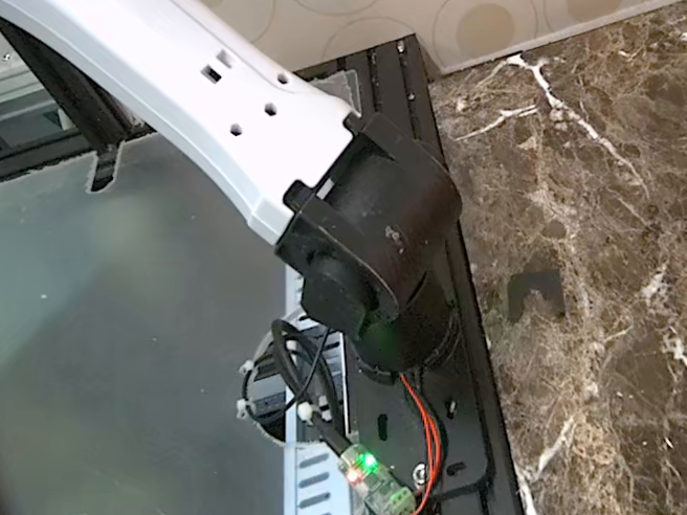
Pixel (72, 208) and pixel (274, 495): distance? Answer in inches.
13.6 inches
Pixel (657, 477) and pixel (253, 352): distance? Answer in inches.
10.4 inches
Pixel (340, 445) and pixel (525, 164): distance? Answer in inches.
9.2 inches
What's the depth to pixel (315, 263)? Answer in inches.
13.6 inches
